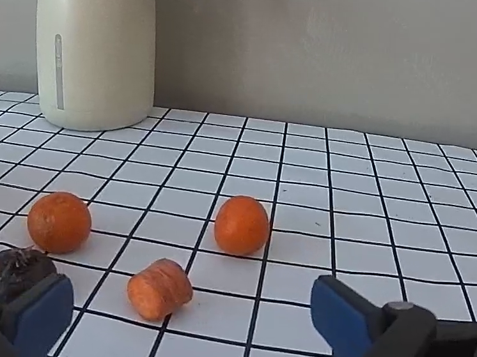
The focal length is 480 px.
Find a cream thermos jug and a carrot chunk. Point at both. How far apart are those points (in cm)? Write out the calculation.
Cream thermos jug: at (100, 5), depth ≈ 45.3 cm
Carrot chunk: at (158, 289), depth ≈ 25.1 cm
Offset in the image plane ≈ 24.1 cm
Depth offset = 45.3 - 25.1 = 20.2 cm
Straight-line distance = sqrt(offset in the image plane^2 + depth offset^2) = sqrt(24.1^2 + 20.2^2) = 31.4 cm
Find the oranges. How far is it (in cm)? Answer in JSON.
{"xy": [59, 222], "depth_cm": 29.6}
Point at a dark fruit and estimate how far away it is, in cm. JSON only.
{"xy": [20, 274], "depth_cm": 24.9}
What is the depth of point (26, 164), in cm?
43.1
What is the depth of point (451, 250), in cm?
32.6
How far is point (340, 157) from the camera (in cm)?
47.4
